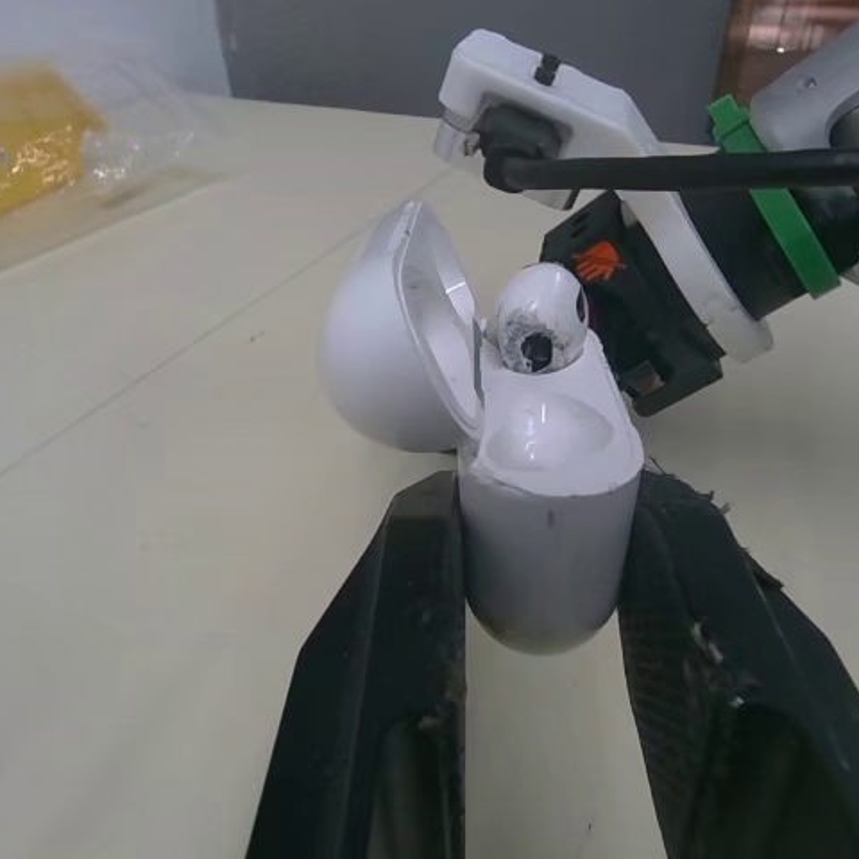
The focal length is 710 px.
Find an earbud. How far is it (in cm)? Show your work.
Location: (541, 312)
Endpoints: (540, 263), (540, 371)
Size in the image = 371 − 263 = 108 px
Physical size ≈ 1.4 cm
Depth = focal length × physical size / size in the image = 710 × 1.4 / 108 = 9.2 cm
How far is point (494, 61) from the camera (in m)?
0.158
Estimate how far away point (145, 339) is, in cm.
32.6
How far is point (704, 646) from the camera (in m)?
0.062
